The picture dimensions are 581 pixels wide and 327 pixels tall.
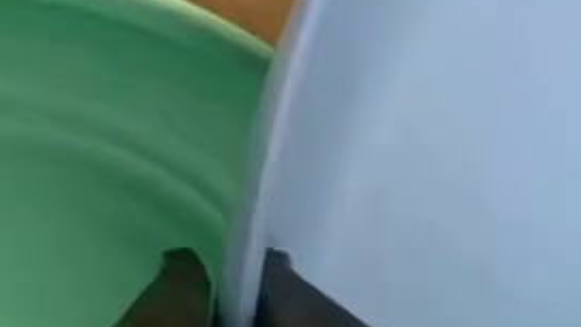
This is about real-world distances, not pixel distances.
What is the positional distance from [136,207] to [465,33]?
2.96 inches

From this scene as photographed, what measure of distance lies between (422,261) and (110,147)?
0.066m

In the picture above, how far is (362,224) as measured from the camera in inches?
5.02

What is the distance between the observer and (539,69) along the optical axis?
0.451 ft

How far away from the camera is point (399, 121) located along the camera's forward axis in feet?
0.419

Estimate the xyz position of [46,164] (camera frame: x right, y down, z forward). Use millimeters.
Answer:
(-52, 0, 142)

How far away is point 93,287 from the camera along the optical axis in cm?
15.2

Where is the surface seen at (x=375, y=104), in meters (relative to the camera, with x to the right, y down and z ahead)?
(0.014, -0.010, 0.125)

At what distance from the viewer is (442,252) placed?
13.6cm

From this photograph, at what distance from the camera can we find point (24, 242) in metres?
0.145

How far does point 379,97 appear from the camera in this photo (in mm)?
125

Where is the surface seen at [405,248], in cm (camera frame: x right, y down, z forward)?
(2.0, 1.5, 13.2)

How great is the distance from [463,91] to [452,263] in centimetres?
3.2

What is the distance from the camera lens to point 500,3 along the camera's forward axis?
13.0cm

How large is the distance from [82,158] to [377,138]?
2.42 inches

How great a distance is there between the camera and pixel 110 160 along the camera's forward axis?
0.145m
